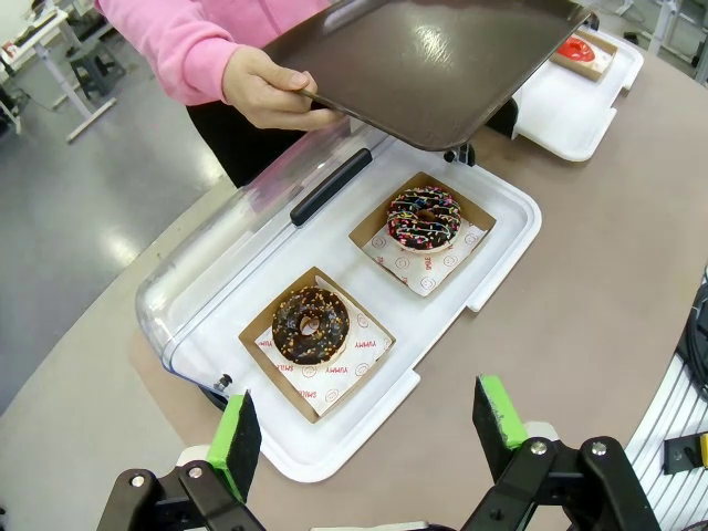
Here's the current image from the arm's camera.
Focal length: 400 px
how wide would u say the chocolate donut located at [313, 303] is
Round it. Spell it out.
Nine centimetres
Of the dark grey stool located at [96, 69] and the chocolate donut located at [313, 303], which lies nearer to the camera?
The chocolate donut
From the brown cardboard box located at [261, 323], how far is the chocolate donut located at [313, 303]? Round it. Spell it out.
Seven centimetres
